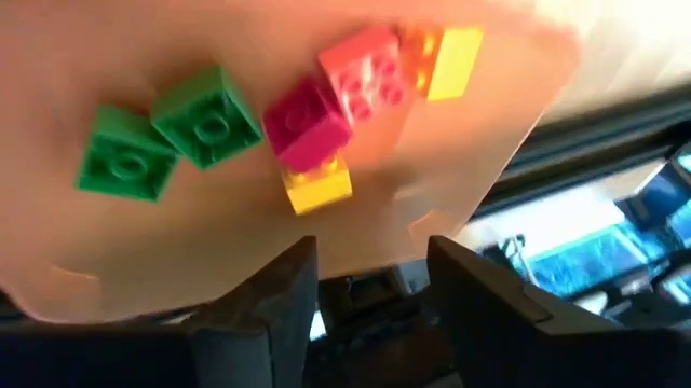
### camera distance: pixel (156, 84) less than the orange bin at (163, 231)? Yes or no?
yes

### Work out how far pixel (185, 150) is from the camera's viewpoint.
14.1 centimetres

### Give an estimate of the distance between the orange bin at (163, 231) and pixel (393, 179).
14.1 centimetres

